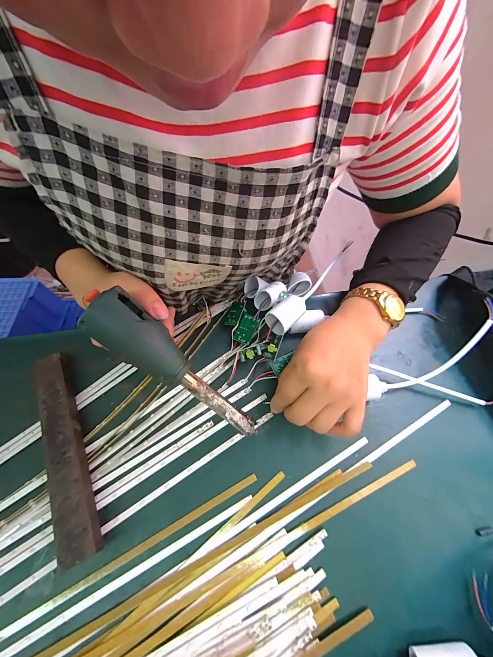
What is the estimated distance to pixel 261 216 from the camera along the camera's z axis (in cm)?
20.2

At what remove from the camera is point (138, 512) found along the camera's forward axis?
233 millimetres

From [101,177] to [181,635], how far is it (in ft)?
1.154

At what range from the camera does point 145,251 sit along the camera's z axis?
0.688ft

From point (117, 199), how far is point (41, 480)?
27.1cm

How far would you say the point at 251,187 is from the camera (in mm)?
186

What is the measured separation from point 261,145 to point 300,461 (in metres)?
0.283

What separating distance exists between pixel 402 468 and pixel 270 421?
137mm

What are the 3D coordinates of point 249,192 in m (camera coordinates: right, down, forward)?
(0.002, -0.104, 0.189)

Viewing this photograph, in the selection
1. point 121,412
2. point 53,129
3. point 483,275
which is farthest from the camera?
point 483,275

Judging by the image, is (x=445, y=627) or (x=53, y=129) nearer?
(x=53, y=129)

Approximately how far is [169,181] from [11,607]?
0.365m

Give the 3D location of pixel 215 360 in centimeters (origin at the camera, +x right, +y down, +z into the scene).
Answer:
(-3.8, 3.9, 29.9)

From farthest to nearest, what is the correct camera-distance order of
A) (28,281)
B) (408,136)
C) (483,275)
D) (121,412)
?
1. (28,281)
2. (483,275)
3. (121,412)
4. (408,136)

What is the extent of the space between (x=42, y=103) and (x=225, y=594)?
37.8 centimetres

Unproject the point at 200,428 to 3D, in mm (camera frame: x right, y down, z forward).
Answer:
(-50, 107, 265)

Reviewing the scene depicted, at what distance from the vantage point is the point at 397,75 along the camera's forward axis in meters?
0.169

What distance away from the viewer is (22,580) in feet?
0.690

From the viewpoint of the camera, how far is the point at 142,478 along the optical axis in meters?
0.245

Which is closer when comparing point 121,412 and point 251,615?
point 251,615

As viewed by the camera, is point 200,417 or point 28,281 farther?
point 28,281

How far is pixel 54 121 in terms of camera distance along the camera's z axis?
0.159 m

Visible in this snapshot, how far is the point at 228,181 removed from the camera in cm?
18.4
